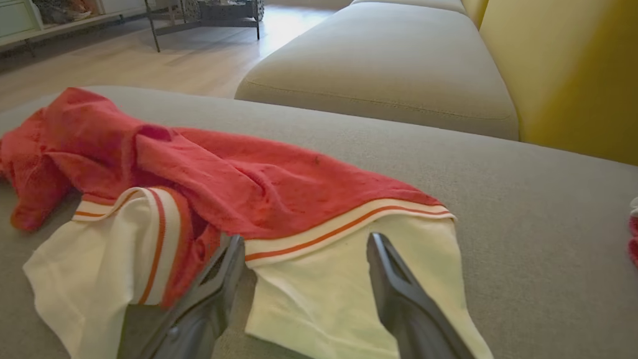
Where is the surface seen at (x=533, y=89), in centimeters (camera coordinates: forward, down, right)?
(58.7, -16.4, 39.1)

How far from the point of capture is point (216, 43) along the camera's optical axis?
7.138 feet

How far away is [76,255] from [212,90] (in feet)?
4.73

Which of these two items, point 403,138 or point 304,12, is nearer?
point 403,138

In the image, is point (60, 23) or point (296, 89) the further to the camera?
point (60, 23)

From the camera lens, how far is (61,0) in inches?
78.40

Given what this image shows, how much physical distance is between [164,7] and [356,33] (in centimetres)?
257.1

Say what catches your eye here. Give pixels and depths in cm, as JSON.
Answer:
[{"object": "garment", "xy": [225, 179], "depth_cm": 21.6}]

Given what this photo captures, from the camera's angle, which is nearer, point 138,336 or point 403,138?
point 138,336

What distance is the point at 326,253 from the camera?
0.20 m

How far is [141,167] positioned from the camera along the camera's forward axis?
218 mm

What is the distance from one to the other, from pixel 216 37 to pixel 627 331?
8.449 ft

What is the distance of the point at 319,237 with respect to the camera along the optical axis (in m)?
0.21

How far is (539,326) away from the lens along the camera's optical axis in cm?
18.5

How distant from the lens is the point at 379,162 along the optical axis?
1.038ft

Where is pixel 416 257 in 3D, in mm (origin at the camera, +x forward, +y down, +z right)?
(202, 50, 63)

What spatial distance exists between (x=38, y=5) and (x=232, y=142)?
2.61 meters

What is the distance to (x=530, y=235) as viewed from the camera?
246 millimetres
